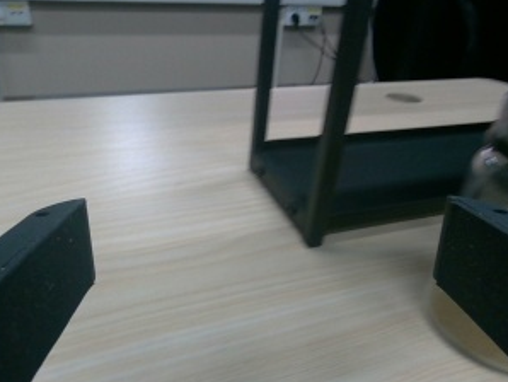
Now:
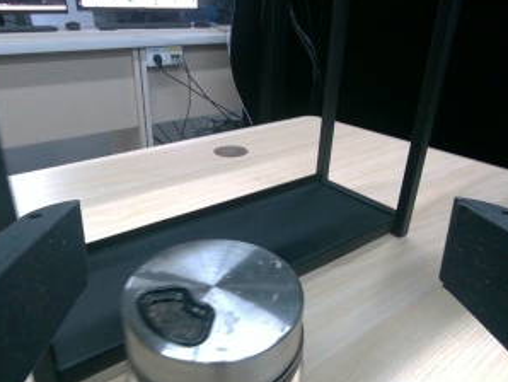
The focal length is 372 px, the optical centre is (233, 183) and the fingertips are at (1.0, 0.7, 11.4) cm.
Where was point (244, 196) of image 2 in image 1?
[443, 127]
